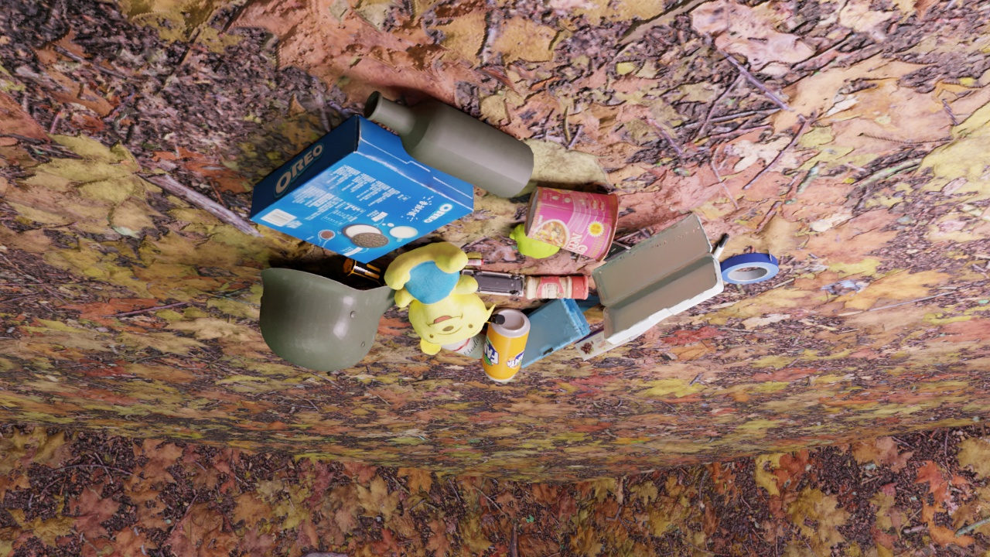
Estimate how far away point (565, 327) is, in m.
1.351
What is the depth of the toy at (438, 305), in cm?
115.9
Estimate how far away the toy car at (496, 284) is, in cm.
122.9
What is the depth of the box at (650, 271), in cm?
105.6
